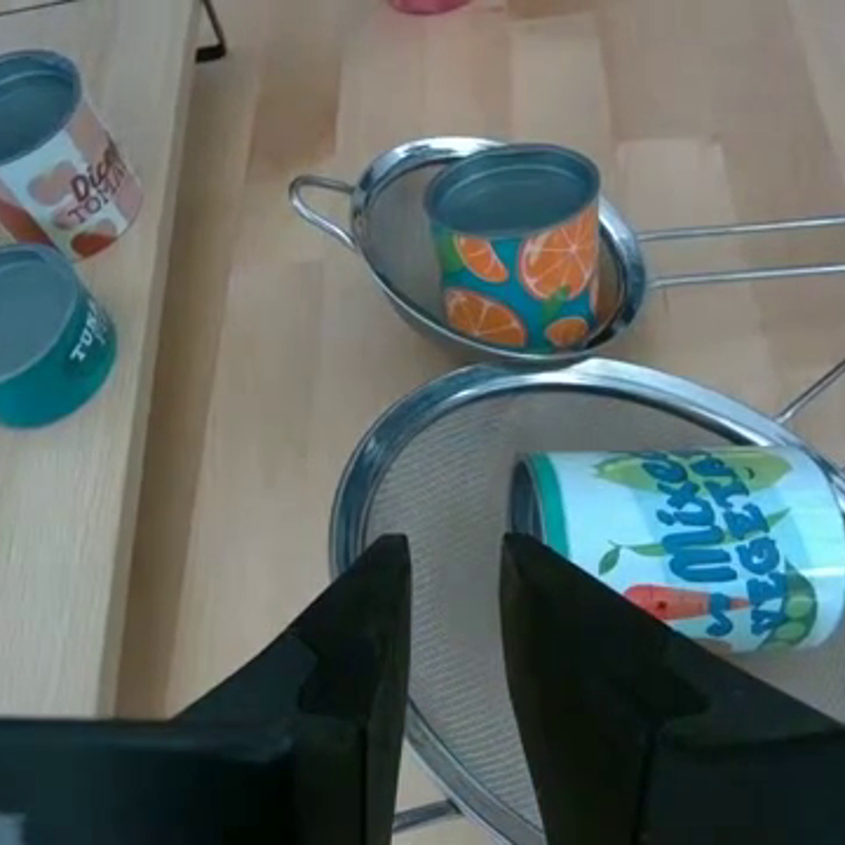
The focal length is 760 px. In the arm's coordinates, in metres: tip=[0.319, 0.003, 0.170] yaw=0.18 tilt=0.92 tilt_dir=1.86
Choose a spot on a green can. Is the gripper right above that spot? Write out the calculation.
Green can: at (700, 545)
Where the gripper would land: (479, 709)
Offset right in the image: about 0.065 m
Offset up in the image: about 0.044 m
Image right, in the arm's axes = (cos(yaw), sin(yaw)) = (cos(0.18), sin(0.18)) = (0.984, 0.179)
Image up, in the arm's axes = (-sin(yaw), cos(yaw)) = (-0.179, 0.984)
Move = offset right * image right + offset up * image up = 0.065 * (0.984, 0.179) + 0.044 * (-0.179, 0.984) = (0.056, 0.055) m
Target = tip + move = (0.319, 0.003) + (0.056, 0.055) = (0.375, 0.058) m
Length of the move = sqrt(0.056^2 + 0.055^2) = 0.078 m
Lined up (within 0.02 m)? 0.078 >= 0.02, so no
